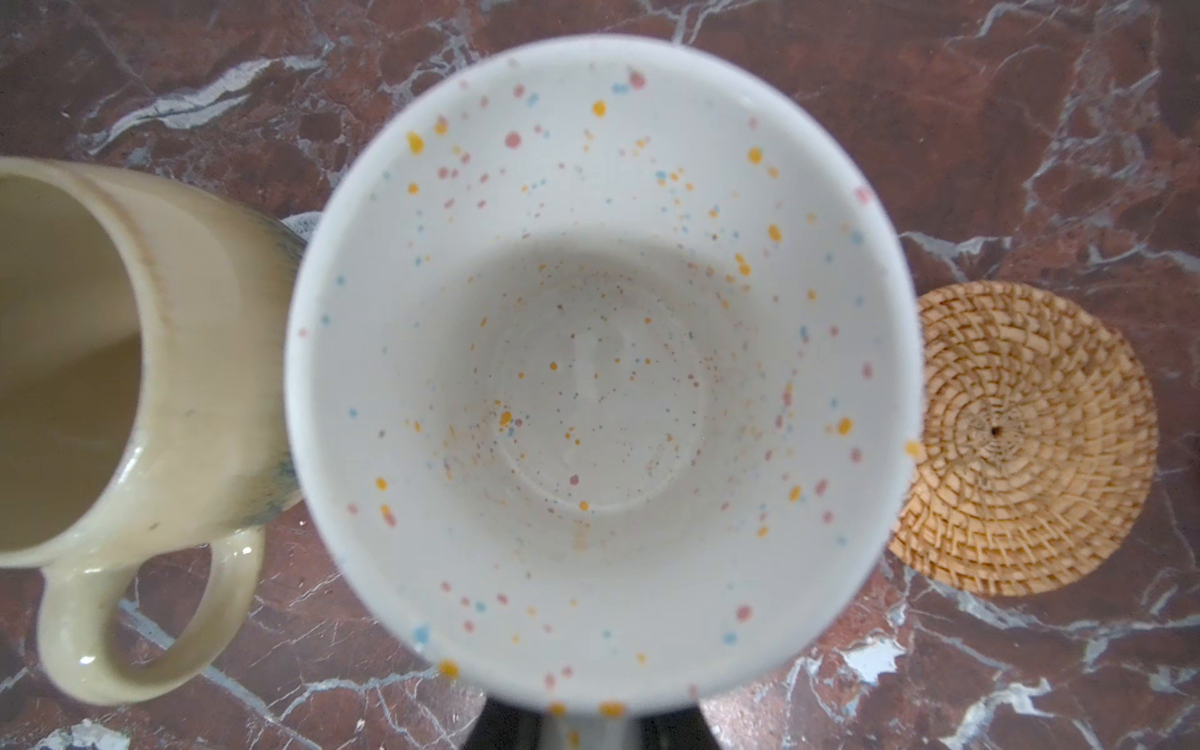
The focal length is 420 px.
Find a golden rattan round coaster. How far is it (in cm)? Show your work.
Pixel: (1025, 441)
Endpoints: (1011, 595), (1048, 291)
Apparent span = √((1048 - 1011)² + (595 - 291)²) = 306 px
Real span ≈ 10.4 cm
Distance = focal length · real span / apparent span = 420 · 10.4 / 306 = 14.3 cm
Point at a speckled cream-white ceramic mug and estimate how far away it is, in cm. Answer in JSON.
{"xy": [597, 363], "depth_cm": 13.5}
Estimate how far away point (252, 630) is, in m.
0.189
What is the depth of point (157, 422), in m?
0.090
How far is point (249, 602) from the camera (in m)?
0.148
